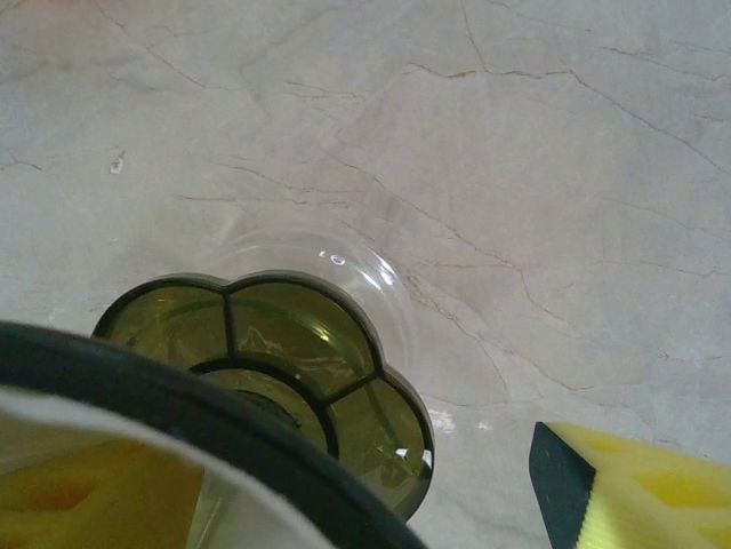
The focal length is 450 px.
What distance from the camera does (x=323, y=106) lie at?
0.648ft

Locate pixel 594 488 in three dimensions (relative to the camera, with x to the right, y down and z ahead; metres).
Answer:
(0.037, 0.033, 0.070)

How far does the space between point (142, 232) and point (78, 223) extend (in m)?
0.032

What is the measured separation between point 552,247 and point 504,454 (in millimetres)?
102

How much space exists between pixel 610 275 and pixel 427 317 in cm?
8.4

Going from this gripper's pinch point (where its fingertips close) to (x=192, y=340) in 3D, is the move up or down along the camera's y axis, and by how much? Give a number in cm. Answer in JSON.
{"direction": "up", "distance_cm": 1.9}

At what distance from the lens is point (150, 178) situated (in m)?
0.207

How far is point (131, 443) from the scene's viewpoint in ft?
0.251

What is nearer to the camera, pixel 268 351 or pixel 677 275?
pixel 268 351

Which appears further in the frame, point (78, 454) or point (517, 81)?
point (517, 81)

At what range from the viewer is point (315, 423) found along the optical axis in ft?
0.363

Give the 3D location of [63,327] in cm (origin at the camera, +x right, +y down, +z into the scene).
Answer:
(-14.7, 2.6, 22.0)

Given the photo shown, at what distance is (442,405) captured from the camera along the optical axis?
21.5 cm

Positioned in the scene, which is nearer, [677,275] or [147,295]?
[147,295]

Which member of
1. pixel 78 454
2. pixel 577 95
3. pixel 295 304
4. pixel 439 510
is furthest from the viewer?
pixel 439 510

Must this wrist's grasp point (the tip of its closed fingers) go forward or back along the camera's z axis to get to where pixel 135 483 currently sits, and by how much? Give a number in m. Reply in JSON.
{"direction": "back", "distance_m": 0.024}

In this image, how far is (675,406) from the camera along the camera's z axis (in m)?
0.208

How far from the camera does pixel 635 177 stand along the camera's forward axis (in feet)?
0.637

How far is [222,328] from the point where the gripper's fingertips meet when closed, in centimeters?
4.4

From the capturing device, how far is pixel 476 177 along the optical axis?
0.198 meters

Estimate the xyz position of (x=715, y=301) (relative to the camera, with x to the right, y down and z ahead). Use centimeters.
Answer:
(16.0, 1.1, 20.0)

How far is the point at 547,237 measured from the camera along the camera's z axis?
0.657 feet

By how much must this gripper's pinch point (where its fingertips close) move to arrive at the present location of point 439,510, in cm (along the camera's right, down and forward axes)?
(3.8, 8.2, 13.0)

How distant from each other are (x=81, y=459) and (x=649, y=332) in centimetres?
22.1

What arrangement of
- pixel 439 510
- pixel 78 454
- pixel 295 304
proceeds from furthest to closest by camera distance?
pixel 439 510
pixel 295 304
pixel 78 454

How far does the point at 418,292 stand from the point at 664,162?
12.0cm

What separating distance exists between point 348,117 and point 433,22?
0.174 ft
